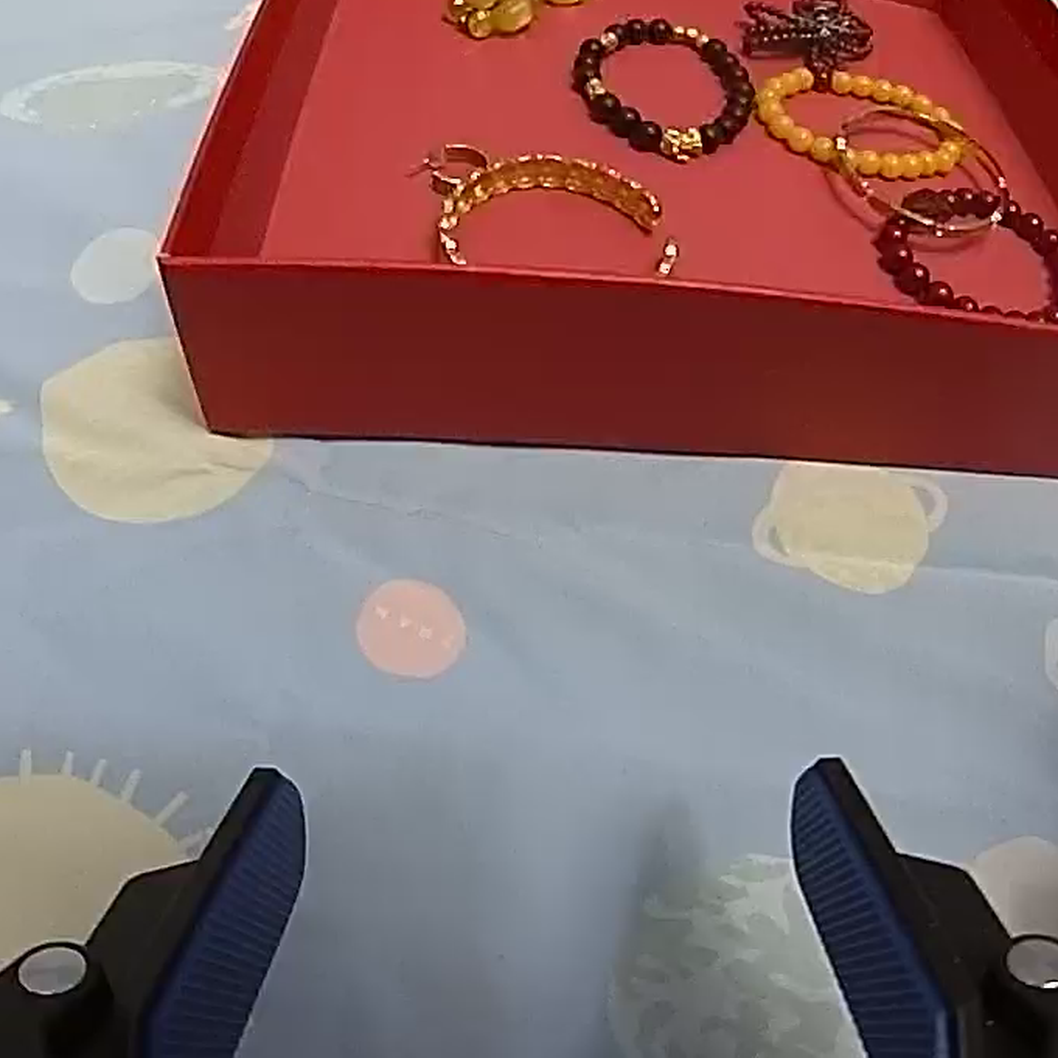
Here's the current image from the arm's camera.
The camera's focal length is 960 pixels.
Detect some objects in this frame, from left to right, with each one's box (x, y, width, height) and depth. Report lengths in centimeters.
1. gold bangle bracelet: [418, 143, 261, 135], 22.4 cm
2. black bead bracelet: [572, 19, 185, 143], 25.0 cm
3. gold bangle bracelet: [834, 104, 179, 140], 25.3 cm

